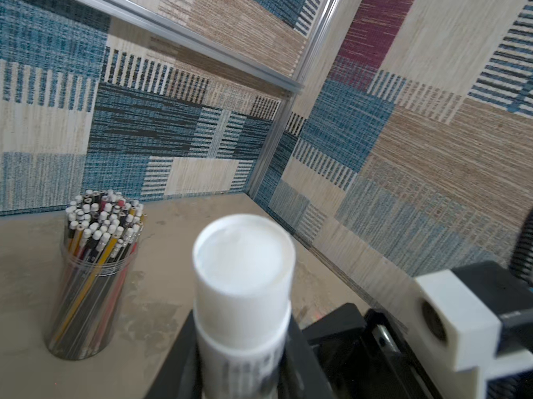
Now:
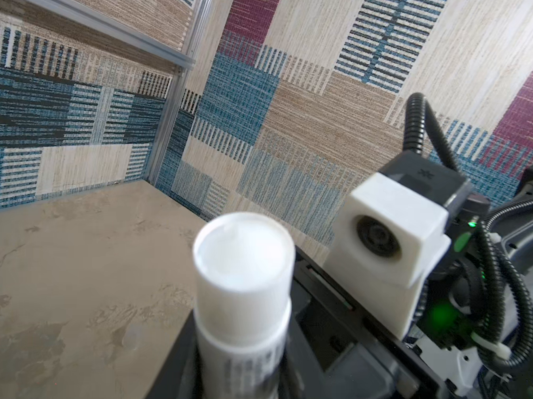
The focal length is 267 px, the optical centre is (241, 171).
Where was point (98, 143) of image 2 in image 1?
[213, 157]
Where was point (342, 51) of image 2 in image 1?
[480, 76]
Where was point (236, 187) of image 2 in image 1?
[334, 213]
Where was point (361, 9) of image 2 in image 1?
[512, 26]
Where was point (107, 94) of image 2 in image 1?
[225, 115]
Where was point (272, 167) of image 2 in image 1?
[377, 198]
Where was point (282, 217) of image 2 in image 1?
[386, 255]
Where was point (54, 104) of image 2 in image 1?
[186, 123]
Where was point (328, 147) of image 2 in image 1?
[451, 184]
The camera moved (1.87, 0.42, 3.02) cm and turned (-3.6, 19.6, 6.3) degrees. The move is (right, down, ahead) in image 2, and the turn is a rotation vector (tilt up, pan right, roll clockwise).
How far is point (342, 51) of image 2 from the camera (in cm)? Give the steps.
In image 1: (480, 76)
Lens distortion: small, but non-square pixels can throw off triangulation
Depth by eye ≈ 65.6 cm
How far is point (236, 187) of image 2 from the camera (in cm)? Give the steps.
In image 1: (334, 213)
Lens distortion: small
With the camera's turn undone = (334, 213) rotated by (3.6, -19.6, -6.3) degrees = (242, 189)
Parallax in x = 242 - 236 = 6 px, too small to triangulate
Depth by eye ≈ 81.6 cm
